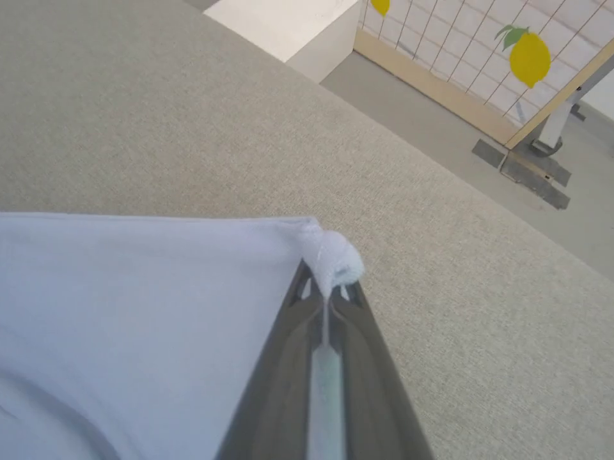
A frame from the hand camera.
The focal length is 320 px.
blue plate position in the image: not in frame
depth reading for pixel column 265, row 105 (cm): 28.6
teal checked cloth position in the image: no teal checked cloth in view
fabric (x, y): column 63, row 307
